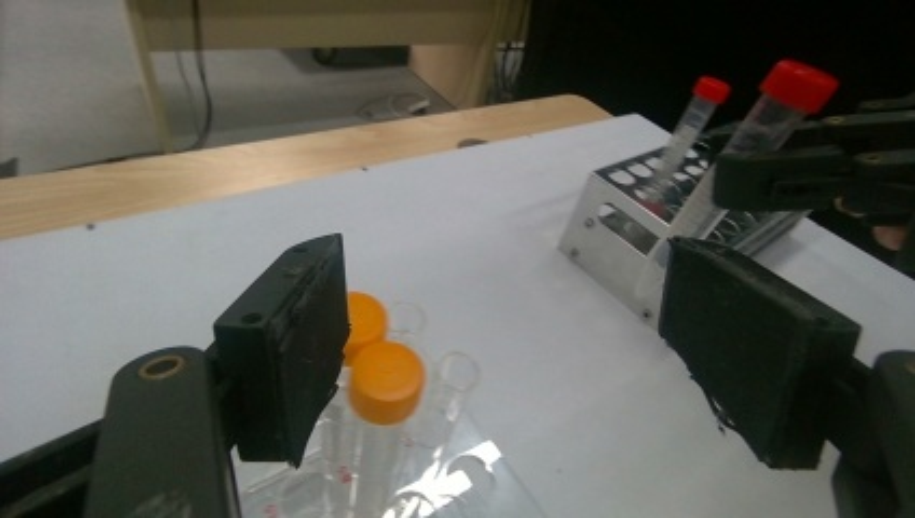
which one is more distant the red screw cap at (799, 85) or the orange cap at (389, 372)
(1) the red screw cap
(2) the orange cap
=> 1
